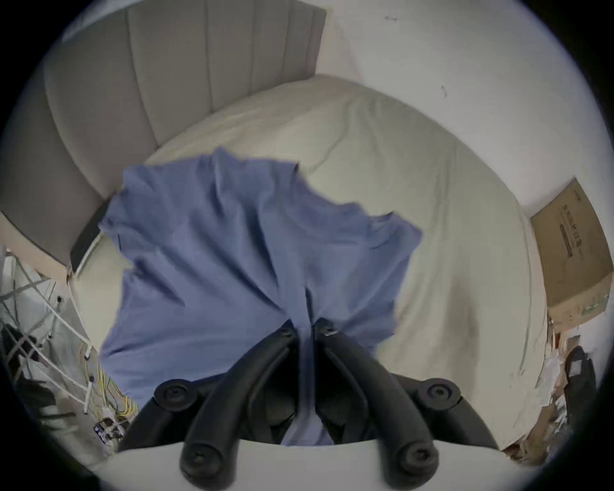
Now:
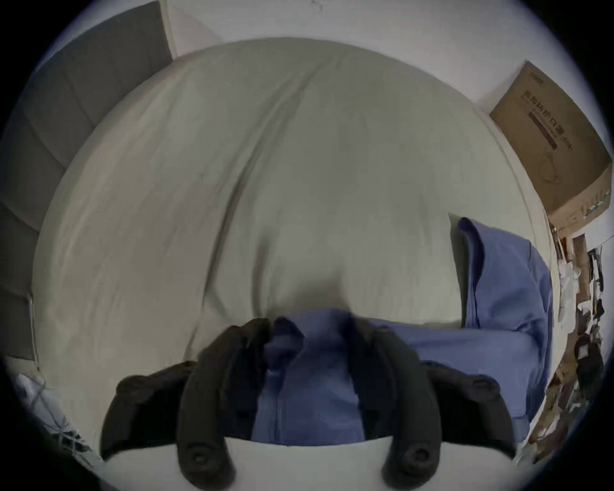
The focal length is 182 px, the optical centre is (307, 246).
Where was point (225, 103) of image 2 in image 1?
[416, 185]
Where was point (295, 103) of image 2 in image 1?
[445, 206]
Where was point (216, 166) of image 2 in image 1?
[426, 231]
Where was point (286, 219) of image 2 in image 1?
[449, 267]
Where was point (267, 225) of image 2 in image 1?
[444, 267]
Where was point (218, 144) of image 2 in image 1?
[423, 217]
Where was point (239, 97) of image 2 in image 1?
[421, 184]
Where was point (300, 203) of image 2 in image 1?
[452, 263]
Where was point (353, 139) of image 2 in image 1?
[465, 239]
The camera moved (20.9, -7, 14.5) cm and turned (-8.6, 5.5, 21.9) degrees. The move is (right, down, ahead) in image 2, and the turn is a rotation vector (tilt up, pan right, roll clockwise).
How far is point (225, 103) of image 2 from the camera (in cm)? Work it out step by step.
Match in image 1: (416, 185)
Lens distortion: too large to triangulate
Depth by eye ≈ 14.9 cm
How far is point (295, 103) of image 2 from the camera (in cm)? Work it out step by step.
Match in image 1: (445, 206)
Lens distortion: too large to triangulate
Depth by eye ≈ 15.3 cm
